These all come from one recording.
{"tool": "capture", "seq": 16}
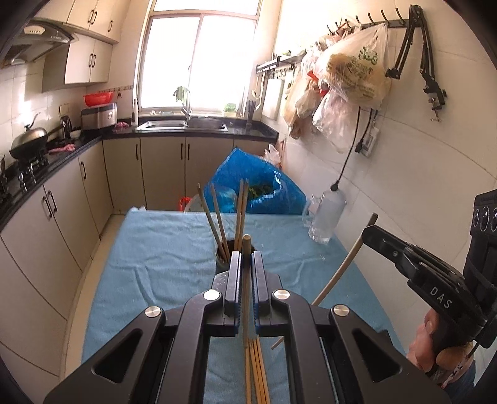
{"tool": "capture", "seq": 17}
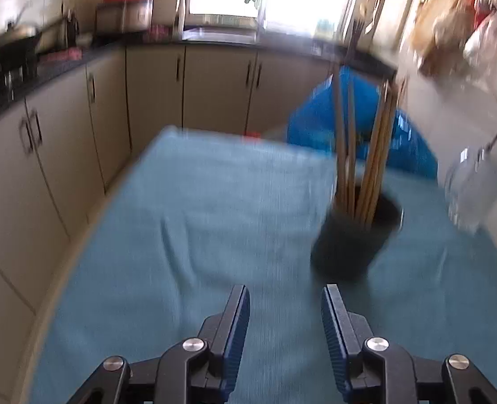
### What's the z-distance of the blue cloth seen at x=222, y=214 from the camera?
14.5 inches

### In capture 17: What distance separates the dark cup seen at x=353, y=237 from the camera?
9.7 inches

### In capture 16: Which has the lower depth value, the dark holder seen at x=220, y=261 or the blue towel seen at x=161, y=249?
the dark holder

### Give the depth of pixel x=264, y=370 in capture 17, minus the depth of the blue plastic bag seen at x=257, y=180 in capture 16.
-27.0 inches

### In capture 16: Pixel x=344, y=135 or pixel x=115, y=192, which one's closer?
pixel x=344, y=135

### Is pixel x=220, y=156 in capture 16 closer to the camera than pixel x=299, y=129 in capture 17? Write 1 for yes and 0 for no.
0

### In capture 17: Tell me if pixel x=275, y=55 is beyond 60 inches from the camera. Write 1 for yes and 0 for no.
0

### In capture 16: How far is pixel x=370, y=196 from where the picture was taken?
23.1 inches

